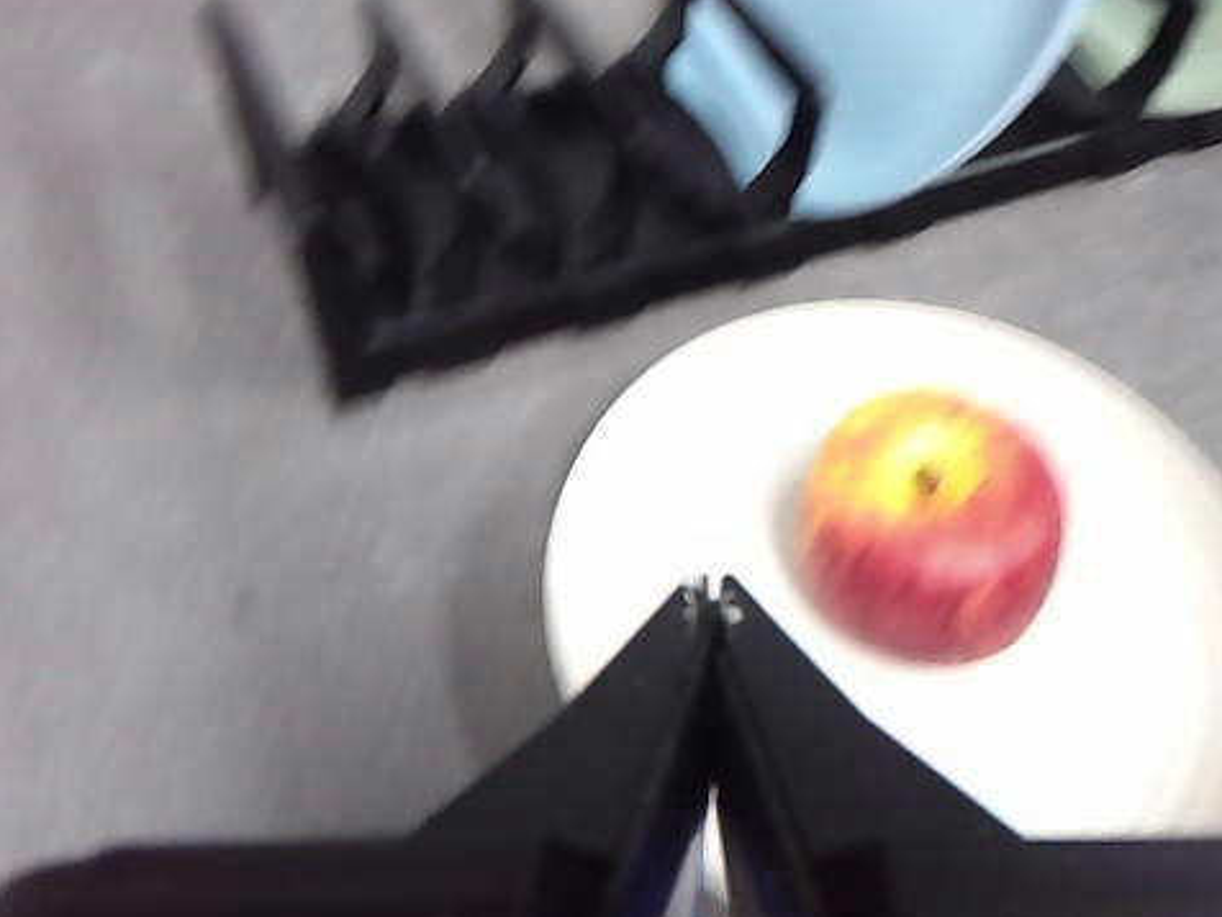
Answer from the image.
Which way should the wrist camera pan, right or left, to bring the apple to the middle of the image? Right
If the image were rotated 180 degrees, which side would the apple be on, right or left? Left
